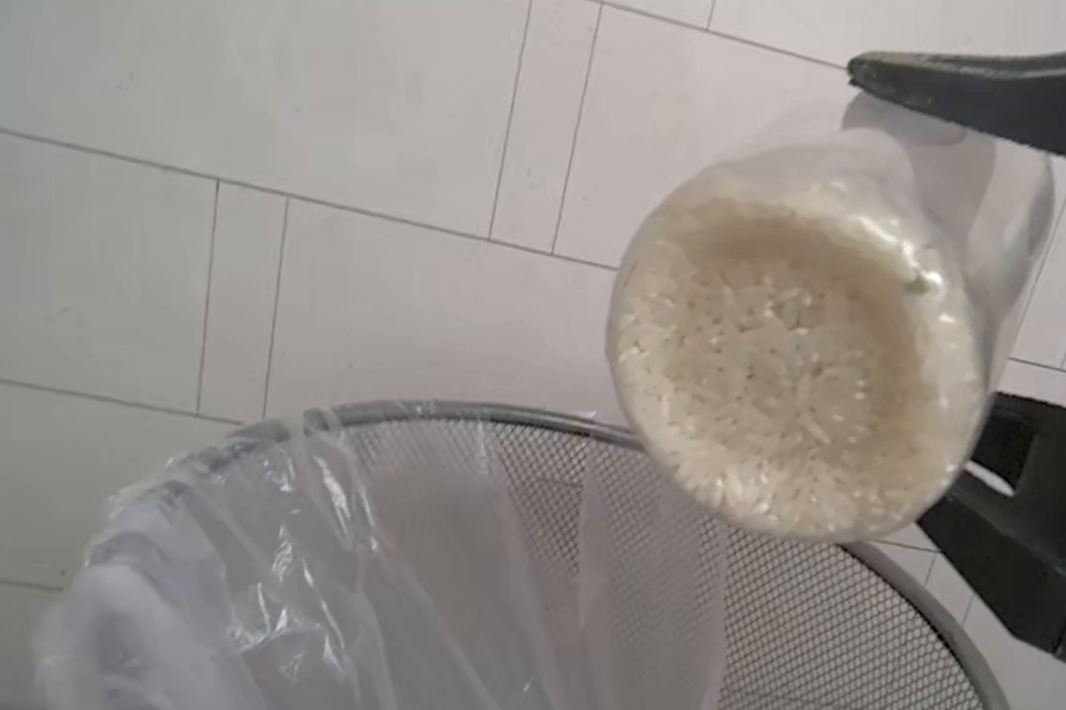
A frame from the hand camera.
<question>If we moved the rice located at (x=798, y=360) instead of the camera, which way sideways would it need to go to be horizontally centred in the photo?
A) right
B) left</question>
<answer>B</answer>
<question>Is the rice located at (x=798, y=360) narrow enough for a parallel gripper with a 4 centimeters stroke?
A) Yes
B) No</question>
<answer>B</answer>
